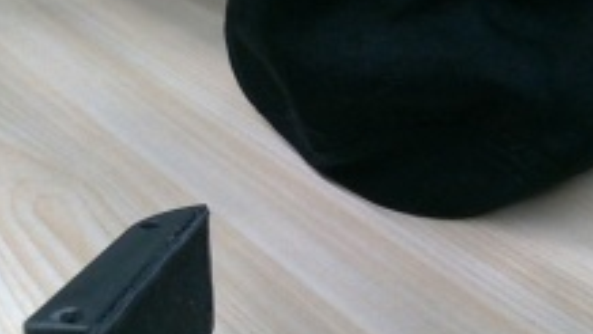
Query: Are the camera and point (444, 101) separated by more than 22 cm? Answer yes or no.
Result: no
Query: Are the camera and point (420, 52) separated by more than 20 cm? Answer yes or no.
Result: no
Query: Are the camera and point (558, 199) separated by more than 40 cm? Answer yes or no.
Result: no
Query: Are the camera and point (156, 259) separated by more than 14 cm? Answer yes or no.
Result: no
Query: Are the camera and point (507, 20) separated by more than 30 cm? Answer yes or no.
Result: no
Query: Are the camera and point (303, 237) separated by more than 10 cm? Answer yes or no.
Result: yes
